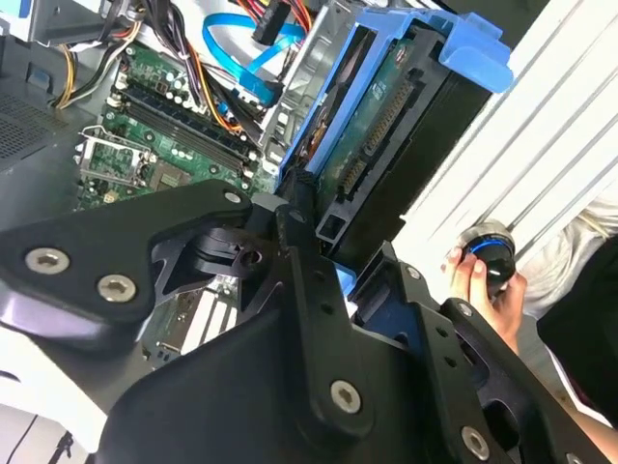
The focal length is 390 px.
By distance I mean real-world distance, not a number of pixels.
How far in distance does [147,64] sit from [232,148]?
0.115 metres

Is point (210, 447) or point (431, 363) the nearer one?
point (210, 447)

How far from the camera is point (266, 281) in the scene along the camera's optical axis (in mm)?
103

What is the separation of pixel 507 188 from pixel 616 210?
316 mm

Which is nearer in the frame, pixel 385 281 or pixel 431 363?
pixel 431 363

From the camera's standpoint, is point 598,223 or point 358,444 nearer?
point 358,444

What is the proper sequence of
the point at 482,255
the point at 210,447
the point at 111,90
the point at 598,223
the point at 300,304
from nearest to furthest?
1. the point at 210,447
2. the point at 300,304
3. the point at 111,90
4. the point at 482,255
5. the point at 598,223

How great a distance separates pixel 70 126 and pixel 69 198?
0.104 metres

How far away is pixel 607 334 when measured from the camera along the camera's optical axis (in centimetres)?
64.2

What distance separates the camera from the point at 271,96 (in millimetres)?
219

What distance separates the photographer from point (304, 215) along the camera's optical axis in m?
0.122

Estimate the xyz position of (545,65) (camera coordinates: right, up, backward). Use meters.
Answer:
(0.241, 0.167, -0.383)

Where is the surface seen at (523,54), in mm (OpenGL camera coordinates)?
(216, 175, -378)

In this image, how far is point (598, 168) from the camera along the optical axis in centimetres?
43.6

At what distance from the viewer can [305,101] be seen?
26.1cm

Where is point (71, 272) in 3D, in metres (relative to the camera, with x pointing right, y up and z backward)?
(-0.039, -0.007, -0.063)

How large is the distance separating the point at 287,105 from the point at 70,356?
23.3cm

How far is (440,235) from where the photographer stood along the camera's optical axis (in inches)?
19.25

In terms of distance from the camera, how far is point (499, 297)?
1.586 feet

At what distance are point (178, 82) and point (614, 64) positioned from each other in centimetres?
43.7

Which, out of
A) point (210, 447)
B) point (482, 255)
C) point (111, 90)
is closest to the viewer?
point (210, 447)

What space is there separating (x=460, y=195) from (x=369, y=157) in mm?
380

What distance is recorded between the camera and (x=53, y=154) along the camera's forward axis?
0.354 m
